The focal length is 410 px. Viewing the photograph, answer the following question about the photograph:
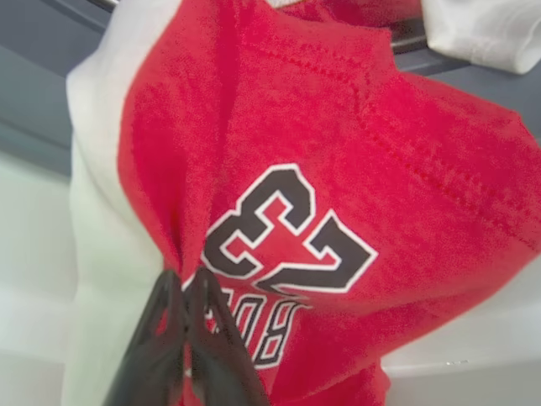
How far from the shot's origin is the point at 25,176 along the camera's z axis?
11.7cm

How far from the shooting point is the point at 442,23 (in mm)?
145

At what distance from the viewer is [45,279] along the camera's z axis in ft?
0.489

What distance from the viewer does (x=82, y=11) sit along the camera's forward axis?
13.4 centimetres

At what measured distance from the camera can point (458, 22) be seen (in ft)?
0.474

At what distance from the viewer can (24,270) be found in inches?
5.68

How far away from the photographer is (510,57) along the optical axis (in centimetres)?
13.8
